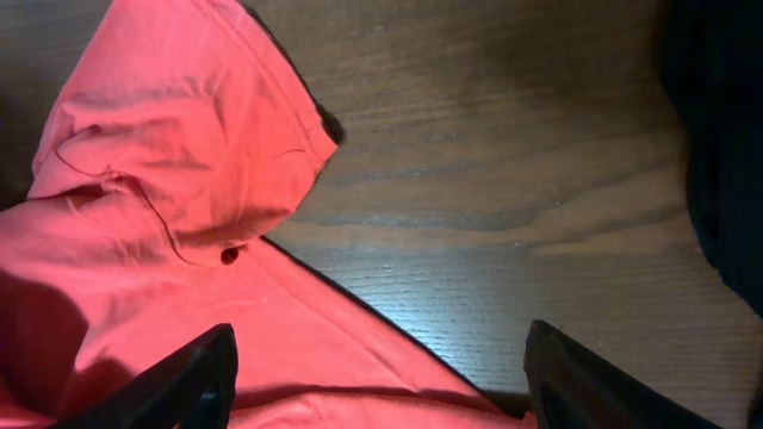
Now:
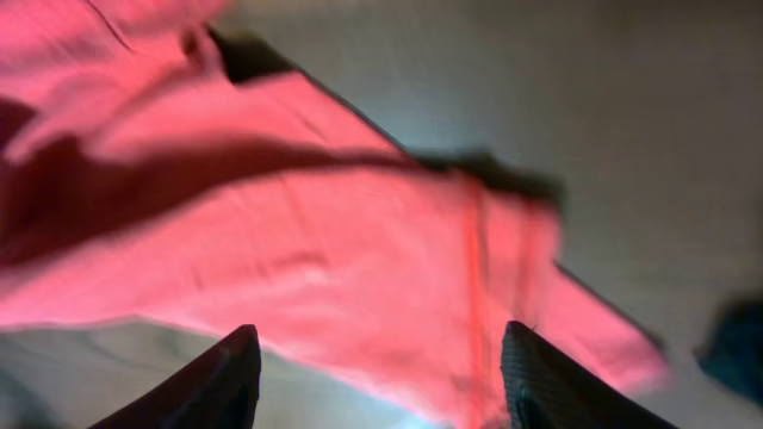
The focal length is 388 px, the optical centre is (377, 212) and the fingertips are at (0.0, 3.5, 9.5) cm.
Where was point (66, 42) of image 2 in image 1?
[133, 249]
